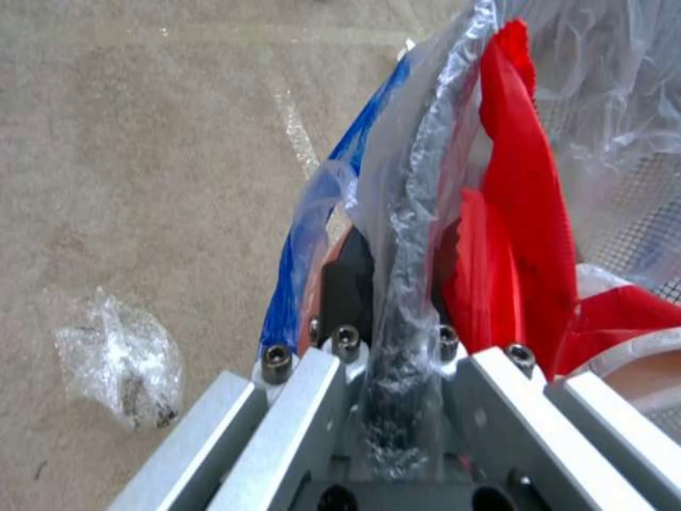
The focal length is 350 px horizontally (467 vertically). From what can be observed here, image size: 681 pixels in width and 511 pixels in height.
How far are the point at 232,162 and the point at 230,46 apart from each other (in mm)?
212

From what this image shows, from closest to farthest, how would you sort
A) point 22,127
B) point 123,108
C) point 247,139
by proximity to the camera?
point 22,127 → point 123,108 → point 247,139

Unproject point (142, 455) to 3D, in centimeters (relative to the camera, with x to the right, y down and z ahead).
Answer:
(-22.8, 17.3, 39.6)

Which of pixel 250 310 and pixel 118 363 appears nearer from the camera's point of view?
pixel 118 363

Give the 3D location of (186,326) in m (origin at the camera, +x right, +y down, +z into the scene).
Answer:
(-0.208, 0.072, 0.467)

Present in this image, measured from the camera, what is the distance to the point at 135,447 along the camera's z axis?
396 millimetres

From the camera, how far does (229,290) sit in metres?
0.51

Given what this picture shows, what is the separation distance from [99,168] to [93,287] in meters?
0.14

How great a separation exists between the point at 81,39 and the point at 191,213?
0.28 metres

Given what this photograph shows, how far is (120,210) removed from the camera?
0.48 m

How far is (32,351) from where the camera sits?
385mm

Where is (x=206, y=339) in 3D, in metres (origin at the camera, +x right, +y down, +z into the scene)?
(-0.184, 0.087, 0.473)

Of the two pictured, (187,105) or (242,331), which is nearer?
(242,331)

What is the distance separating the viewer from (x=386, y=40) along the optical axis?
3.075 feet

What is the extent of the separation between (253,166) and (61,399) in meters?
0.36

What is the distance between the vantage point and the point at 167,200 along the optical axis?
518 mm

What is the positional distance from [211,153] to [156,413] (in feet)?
1.06

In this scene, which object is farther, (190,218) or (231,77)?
(231,77)

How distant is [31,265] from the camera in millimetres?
413

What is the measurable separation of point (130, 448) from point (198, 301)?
154 millimetres

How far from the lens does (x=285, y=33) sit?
76.4 centimetres

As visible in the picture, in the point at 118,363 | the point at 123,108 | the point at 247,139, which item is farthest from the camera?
the point at 247,139

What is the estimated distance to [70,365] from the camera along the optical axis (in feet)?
1.24
